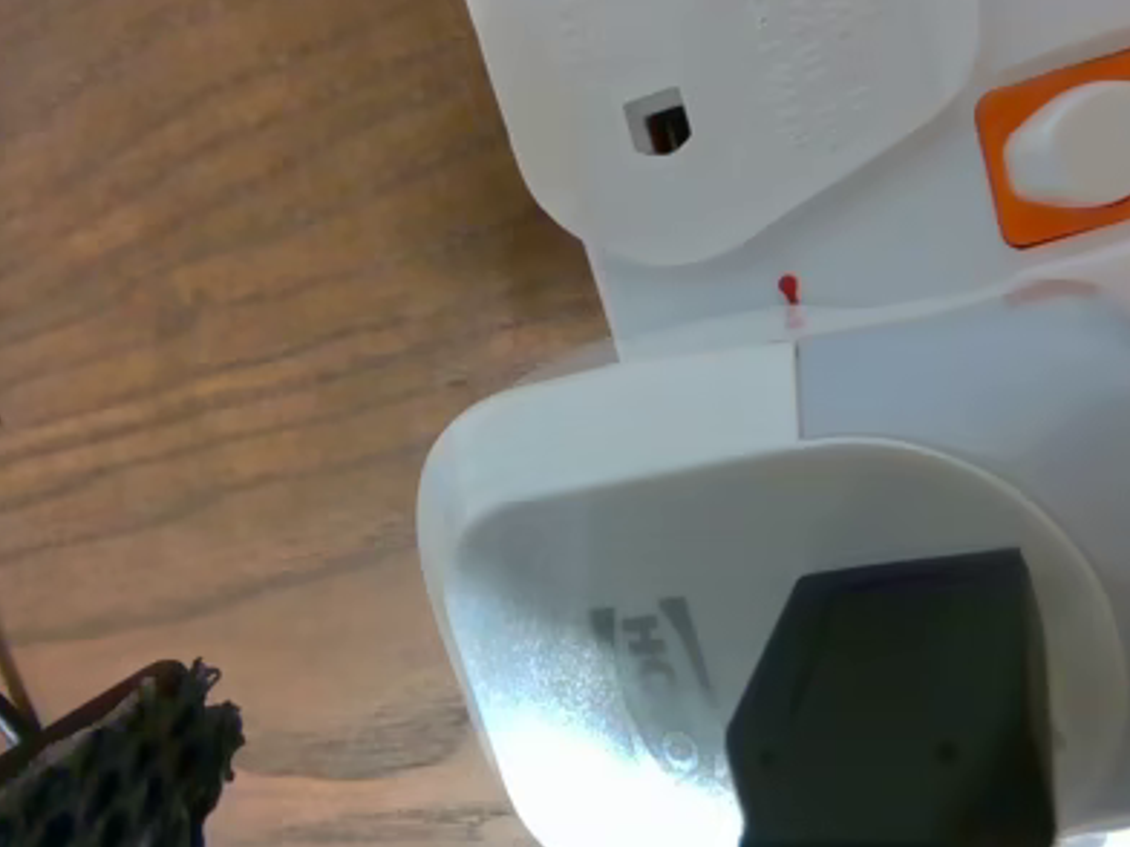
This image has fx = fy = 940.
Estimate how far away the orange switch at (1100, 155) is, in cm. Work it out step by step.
Physical size ≈ 1.5 cm
Edges: (1075, 67), (1118, 219)
Size in pixels = √((1118 - 1075)² + (219 - 67)²) = 158 px
Distance from the camera = focal length · physical size / size in pixels = 940 · 1.5 / 158 = 8.9 cm
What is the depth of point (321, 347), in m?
0.146
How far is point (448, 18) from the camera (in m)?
0.127
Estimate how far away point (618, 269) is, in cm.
10.1
